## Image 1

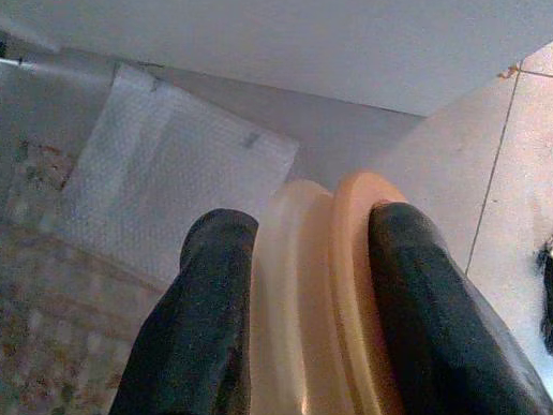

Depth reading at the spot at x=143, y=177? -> It's roughly 66.8cm from the lens.
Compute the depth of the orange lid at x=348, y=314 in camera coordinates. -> Depth: 6.7cm.
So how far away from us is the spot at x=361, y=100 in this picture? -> The spot at x=361, y=100 sits about 60.4cm away.
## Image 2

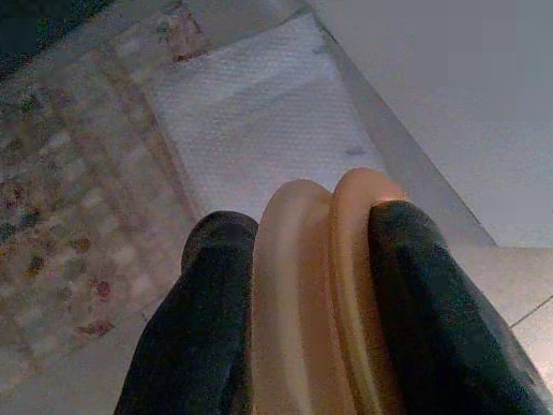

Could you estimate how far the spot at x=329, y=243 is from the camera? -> It's 7.9cm away.
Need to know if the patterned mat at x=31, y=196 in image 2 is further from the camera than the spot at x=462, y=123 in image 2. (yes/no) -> Yes.
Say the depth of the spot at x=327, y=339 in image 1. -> It's about 6.7cm away.
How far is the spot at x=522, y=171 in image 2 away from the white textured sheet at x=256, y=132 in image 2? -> It's about 36.6cm.
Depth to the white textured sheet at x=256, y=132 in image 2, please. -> I'd estimate 66.3cm.
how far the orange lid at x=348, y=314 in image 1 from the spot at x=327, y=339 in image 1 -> ~0.5cm
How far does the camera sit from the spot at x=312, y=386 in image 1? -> 6.3cm or so.
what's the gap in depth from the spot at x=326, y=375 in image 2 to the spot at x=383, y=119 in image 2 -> I'd say 60.4cm.
